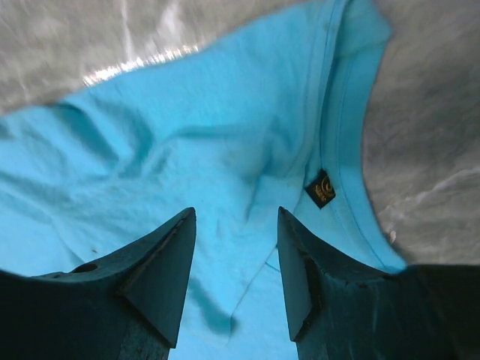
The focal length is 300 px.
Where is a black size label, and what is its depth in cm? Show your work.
Position in the image: (320, 190)
Endpoints: (314, 180), (331, 199)
Apparent size = sqrt((331 - 314)^2 + (199 - 180)^2) = 25 px
Actual size ≈ 1.5 cm
Distance = focal length * actual size / apparent size = 300 * 1.5 / 25 = 18.0 cm
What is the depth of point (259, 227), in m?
0.203
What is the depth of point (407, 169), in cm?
17.2
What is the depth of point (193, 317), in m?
0.254
